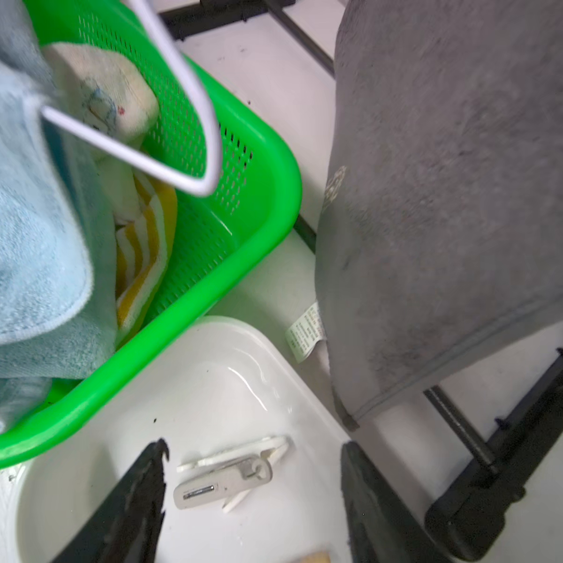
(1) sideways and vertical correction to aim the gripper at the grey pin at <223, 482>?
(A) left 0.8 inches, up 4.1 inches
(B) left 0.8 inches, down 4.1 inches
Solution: B
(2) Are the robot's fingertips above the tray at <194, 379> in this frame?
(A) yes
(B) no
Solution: B
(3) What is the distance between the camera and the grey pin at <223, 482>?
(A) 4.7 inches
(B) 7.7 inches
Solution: B
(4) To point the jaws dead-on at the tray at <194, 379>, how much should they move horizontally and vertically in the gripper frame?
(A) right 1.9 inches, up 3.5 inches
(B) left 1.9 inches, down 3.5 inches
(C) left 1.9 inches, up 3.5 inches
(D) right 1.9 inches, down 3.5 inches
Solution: B
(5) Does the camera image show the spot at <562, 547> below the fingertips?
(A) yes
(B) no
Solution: A
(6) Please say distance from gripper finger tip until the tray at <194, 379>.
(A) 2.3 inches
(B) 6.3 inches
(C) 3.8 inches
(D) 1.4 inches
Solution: B
